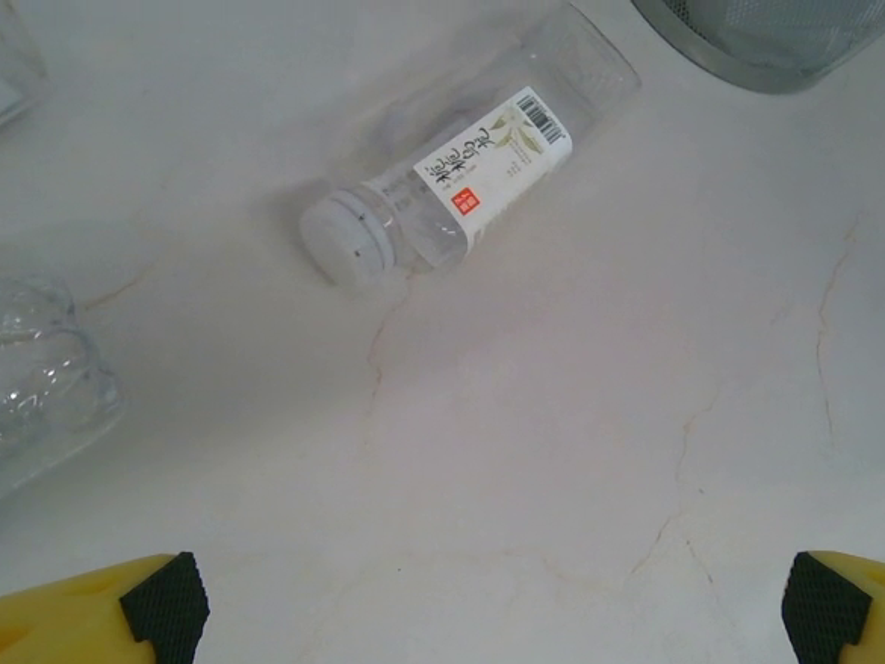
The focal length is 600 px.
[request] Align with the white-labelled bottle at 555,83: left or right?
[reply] right
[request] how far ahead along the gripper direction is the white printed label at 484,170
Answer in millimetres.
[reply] 203 millimetres
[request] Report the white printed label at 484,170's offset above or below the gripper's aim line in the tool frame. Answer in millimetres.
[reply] up: 35 millimetres
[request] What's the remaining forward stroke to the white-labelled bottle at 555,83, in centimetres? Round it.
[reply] 33 centimetres
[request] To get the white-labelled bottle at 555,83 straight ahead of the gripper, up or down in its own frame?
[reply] up
